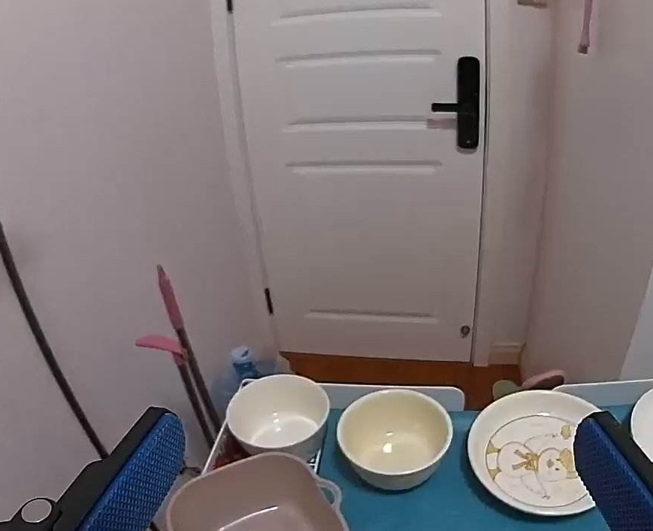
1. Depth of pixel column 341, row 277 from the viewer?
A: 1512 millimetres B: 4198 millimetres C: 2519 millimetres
A
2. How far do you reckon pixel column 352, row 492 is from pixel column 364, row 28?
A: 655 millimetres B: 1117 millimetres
B
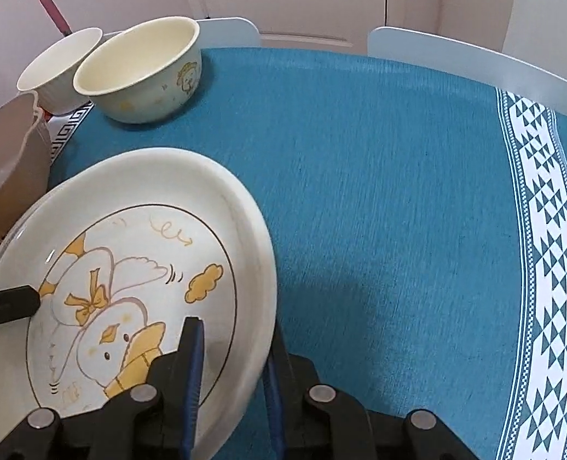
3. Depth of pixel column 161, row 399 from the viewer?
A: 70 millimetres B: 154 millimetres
A
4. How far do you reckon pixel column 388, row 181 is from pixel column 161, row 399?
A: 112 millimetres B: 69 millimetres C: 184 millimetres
C
